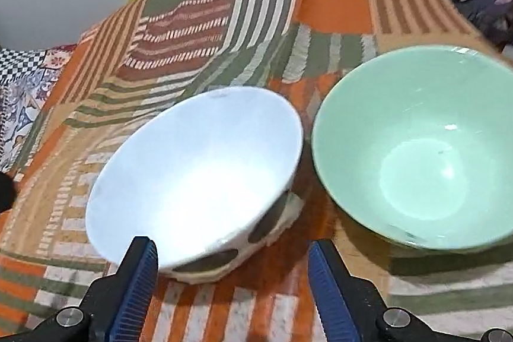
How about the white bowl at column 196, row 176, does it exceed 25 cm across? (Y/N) N.
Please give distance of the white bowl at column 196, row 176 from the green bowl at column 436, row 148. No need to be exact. Around 17 cm.
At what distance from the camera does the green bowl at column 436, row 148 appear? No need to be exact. Around 22 cm.
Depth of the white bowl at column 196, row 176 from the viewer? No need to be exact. Around 26 cm.
